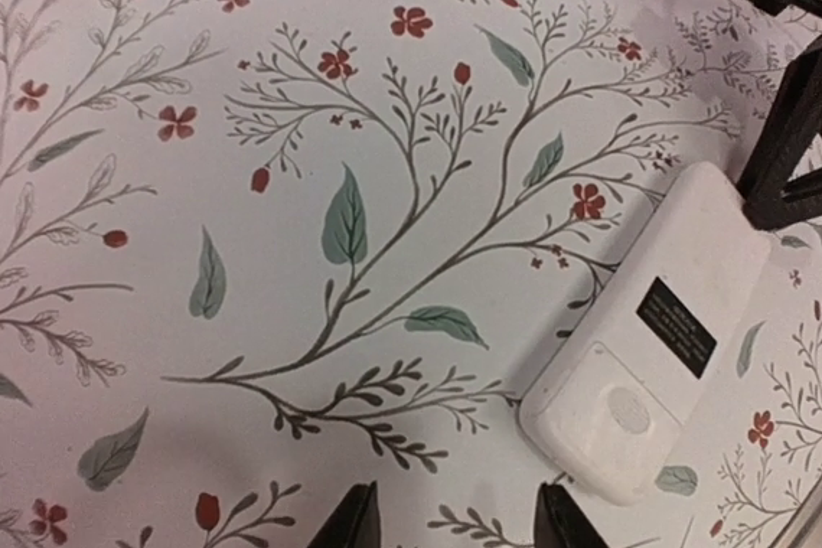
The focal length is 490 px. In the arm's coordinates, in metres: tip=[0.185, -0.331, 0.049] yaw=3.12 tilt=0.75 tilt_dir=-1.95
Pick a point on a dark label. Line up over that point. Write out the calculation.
Dark label: at (661, 312)
Spot straight below the gripper: (407, 470)
Error right in the image ≈ 0.081 m
Error up in the image ≈ 0.049 m
Image right, in the arm's axes = (cos(yaw), sin(yaw)) = (cos(3.12), sin(3.12)) = (-1.000, 0.022)
Image up, in the arm's axes = (-sin(yaw), cos(yaw)) = (-0.022, -1.000)
Move = error right * image right + error up * image up = 0.081 * (-1.000, 0.022) + 0.049 * (-0.022, -1.000) = (-0.082, -0.047) m
New position = tip + move = (0.185, -0.331) + (-0.082, -0.047) = (0.103, -0.378) m
Length of the move = sqrt((-0.082)^2 + (-0.047)^2) = 0.095 m
Lined up to begin with (within 0.02 m)? 0.095 >= 0.02, so no
